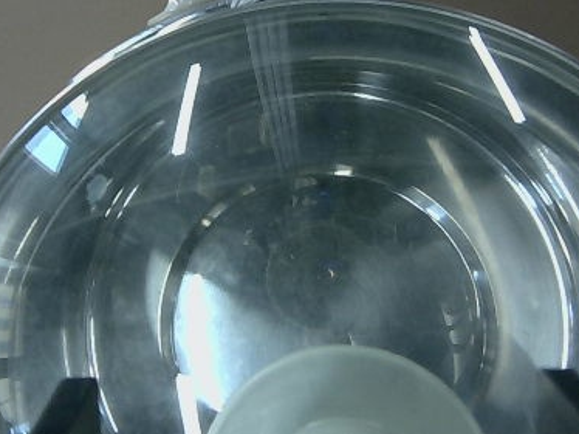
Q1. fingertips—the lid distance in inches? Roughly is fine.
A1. 5

